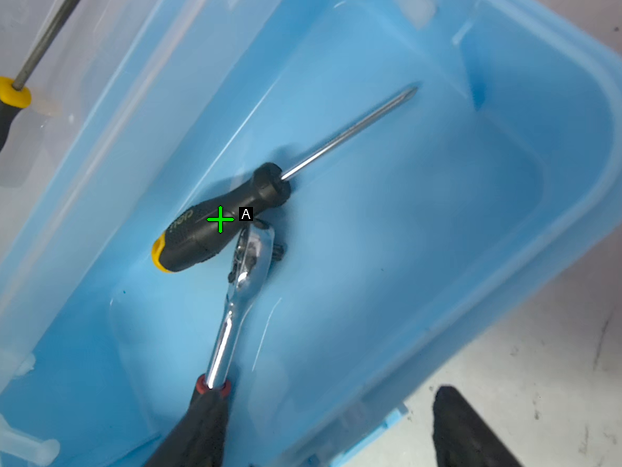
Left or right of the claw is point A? left
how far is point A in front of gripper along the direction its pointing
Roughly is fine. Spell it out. ten centimetres
